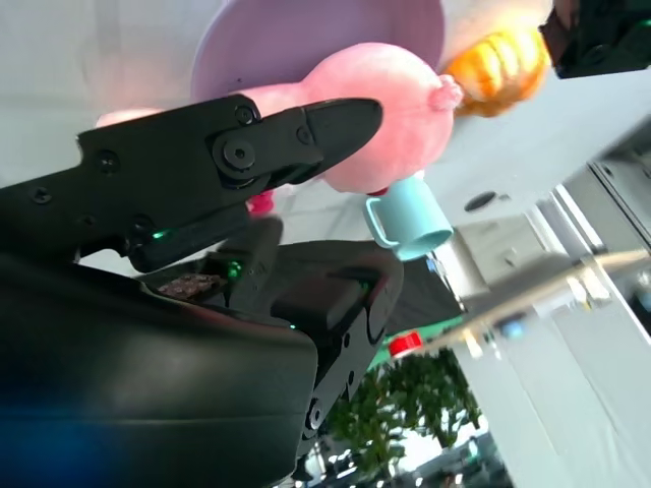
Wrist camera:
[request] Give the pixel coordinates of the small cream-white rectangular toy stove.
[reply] Small cream-white rectangular toy stove not visible
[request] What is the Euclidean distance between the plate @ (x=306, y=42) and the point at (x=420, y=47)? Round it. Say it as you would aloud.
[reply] Four inches
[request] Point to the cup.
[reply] (x=412, y=216)
